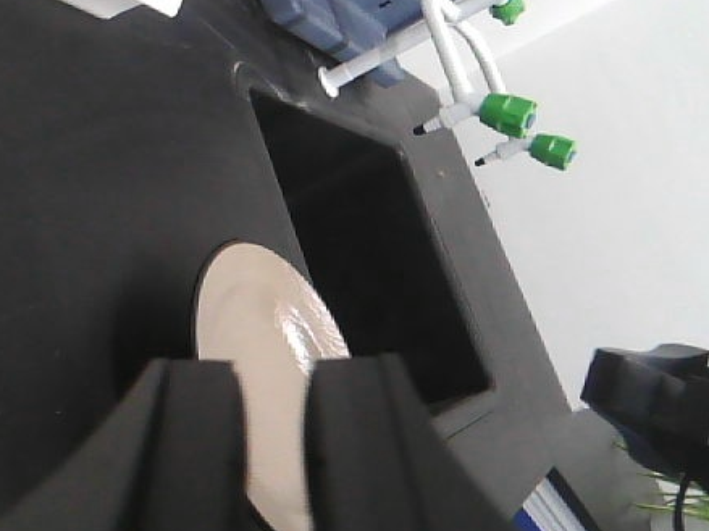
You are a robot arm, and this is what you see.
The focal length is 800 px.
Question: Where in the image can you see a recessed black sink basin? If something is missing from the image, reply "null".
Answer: [372, 275]

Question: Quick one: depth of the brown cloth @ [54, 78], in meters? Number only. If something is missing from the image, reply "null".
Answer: null

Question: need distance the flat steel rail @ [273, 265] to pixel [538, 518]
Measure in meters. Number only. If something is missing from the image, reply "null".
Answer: null

